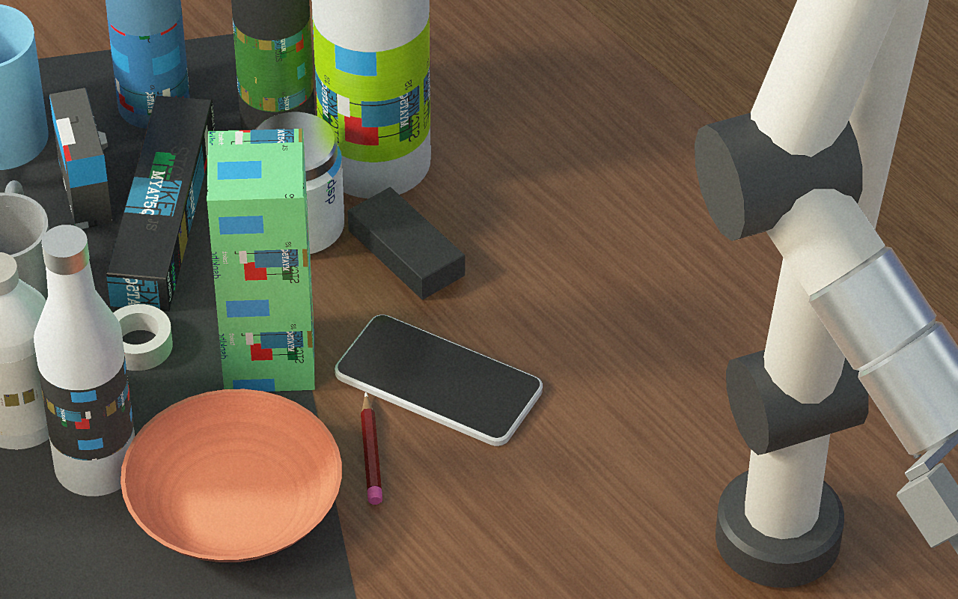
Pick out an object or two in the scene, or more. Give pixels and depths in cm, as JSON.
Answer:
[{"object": "pencil", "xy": [370, 453], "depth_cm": 210.0}]

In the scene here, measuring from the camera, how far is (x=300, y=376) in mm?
2141

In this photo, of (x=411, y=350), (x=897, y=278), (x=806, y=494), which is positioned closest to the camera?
(x=897, y=278)

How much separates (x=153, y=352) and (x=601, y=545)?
1.202ft

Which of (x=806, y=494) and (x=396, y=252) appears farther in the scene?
(x=396, y=252)

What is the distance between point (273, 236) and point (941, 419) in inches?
23.10

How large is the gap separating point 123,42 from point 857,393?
0.688 metres

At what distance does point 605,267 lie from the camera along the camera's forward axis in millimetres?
2240

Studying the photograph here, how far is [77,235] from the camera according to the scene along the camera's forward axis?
76.30 inches

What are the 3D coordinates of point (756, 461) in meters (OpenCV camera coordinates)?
(0.188, 0.110, 1.979)

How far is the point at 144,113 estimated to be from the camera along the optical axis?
2328 mm

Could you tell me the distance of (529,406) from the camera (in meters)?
2.135

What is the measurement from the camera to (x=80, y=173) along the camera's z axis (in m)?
2.220

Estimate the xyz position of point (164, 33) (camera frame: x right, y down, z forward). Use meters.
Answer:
(-0.245, -0.207, 2.272)

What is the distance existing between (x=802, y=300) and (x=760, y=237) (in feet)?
1.432

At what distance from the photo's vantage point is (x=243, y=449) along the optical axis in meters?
2.105

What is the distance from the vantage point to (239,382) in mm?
2142

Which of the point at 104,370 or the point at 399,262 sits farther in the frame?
the point at 399,262
